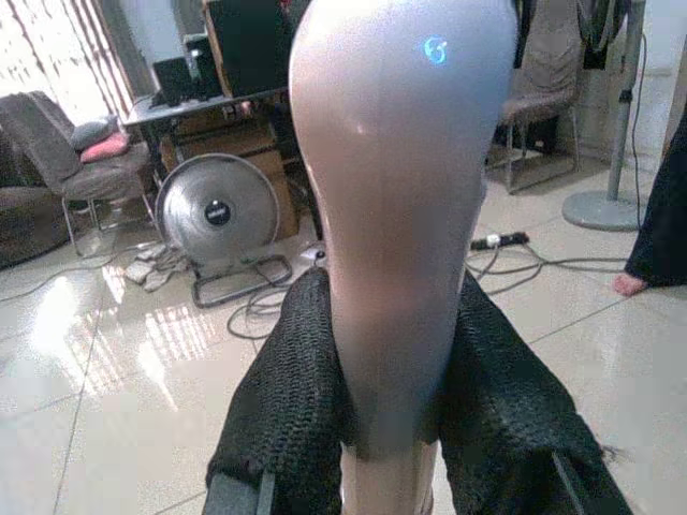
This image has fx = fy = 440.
distance from the surface at <166, 185> to the surface at <374, 417> is roughly 154.0 centimeters
The camera is separated from the surface at <417, 355> by 6.1 centimeters.
The camera is separated from the surface at <311, 363> by 6.2 centimeters.
In this image, the depth of the surface at <84, 405> is roughly 118.2 centimeters.
From the lens, the surface at <374, 417> is about 6.9 centimeters away.
The range from the camera to the surface at <166, 185> is 145.5 centimeters.
Depth comparison of the surface at <398, 425> and the surface at <625, 305>: the farther is the surface at <625, 305>.
Between the surface at <625, 305> and the surface at <398, 425>, the distance is 139.5 centimeters.
